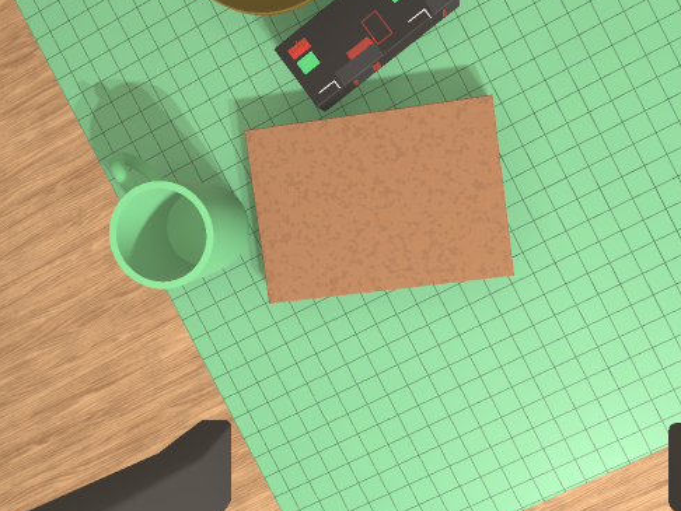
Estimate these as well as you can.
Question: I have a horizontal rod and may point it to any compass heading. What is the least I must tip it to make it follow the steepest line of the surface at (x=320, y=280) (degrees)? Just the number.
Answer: 0

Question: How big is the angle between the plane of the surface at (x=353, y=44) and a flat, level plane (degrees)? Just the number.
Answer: 0

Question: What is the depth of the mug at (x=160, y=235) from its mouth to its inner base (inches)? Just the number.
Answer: 2.9

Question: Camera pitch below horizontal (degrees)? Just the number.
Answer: 78

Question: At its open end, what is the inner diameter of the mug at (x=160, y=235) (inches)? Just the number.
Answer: 2.4

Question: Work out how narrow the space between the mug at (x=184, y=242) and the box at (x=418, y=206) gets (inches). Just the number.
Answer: 0.5

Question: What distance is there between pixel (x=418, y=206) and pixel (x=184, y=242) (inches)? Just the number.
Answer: 7.4

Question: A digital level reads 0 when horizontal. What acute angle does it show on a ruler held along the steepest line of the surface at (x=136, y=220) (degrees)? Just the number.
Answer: 90

